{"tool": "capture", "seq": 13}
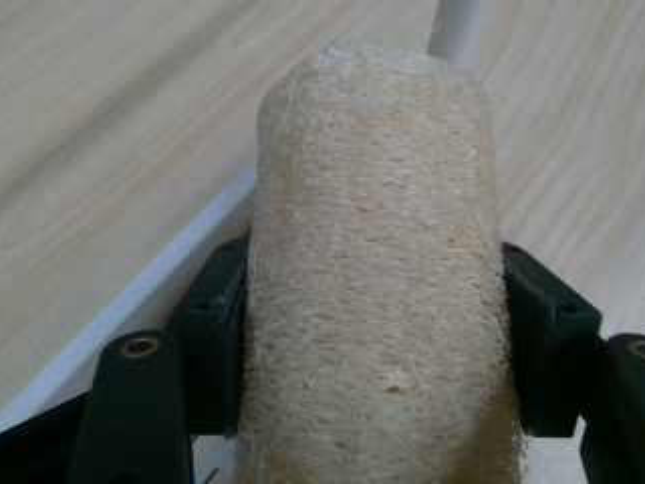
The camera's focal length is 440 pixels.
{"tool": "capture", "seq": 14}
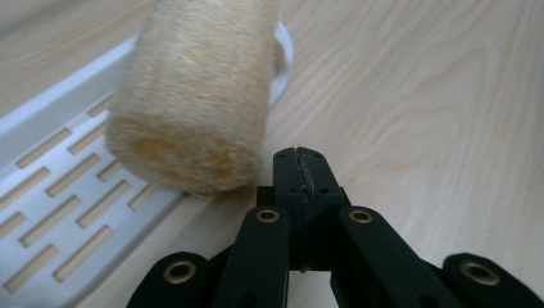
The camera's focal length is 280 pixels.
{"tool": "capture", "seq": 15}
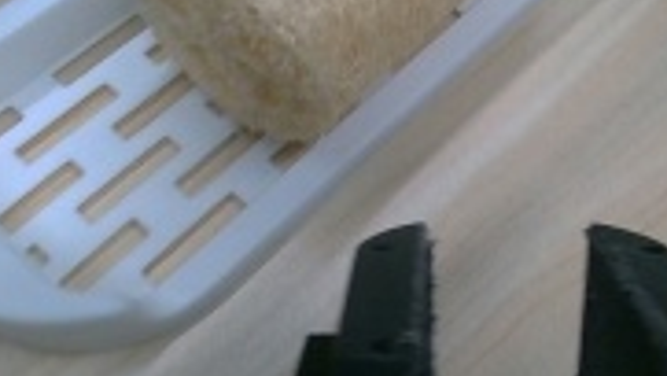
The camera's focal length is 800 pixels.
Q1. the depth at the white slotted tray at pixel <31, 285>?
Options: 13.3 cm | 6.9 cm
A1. 13.3 cm

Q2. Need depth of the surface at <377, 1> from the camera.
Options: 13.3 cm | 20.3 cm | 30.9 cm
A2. 13.3 cm

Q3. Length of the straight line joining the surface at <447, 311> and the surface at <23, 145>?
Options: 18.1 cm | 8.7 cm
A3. 8.7 cm

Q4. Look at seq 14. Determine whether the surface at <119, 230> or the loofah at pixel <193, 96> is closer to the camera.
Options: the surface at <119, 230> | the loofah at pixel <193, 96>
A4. the loofah at pixel <193, 96>

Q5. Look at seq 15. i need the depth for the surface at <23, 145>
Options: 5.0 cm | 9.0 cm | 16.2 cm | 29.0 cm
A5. 16.2 cm

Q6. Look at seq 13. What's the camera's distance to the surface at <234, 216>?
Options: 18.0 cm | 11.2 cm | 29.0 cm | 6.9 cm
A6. 11.2 cm

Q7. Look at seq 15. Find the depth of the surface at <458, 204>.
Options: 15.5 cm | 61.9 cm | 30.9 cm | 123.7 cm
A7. 15.5 cm

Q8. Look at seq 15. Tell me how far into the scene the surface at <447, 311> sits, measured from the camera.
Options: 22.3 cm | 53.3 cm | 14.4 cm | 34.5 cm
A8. 14.4 cm

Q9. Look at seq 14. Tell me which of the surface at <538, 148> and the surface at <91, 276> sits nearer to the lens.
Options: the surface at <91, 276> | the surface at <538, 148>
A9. the surface at <91, 276>

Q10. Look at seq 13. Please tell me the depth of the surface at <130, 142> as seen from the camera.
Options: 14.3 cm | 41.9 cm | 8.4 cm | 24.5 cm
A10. 14.3 cm

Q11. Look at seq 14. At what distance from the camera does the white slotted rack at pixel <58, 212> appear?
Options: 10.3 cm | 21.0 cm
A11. 10.3 cm

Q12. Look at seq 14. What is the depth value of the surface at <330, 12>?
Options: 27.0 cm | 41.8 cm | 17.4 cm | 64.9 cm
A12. 17.4 cm

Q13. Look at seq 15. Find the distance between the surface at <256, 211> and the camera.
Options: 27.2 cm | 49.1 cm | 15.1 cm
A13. 15.1 cm

